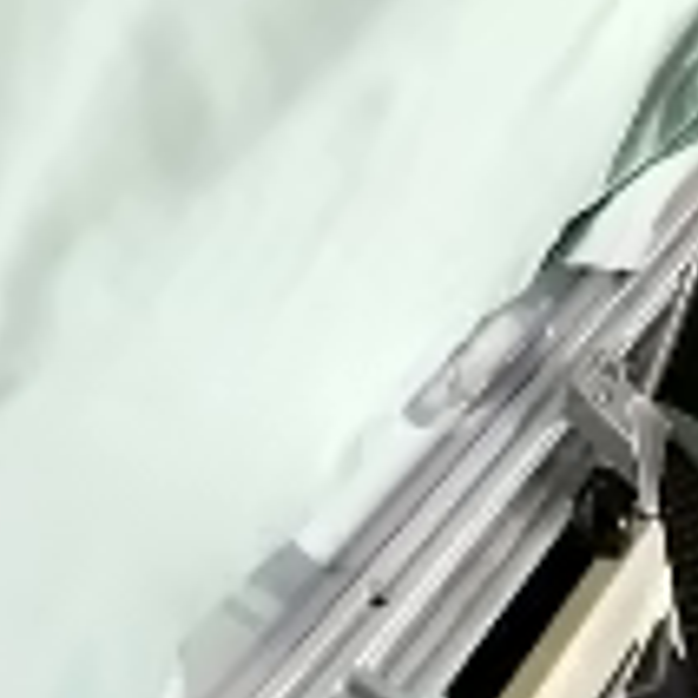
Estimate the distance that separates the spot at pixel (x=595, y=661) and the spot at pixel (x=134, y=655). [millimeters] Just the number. 597
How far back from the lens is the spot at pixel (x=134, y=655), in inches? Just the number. 15.9
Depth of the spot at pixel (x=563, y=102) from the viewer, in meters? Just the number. 0.467
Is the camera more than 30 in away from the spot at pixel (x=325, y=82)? nope
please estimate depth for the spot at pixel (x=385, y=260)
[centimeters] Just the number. 41.0
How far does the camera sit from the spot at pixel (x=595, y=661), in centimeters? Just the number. 95.5
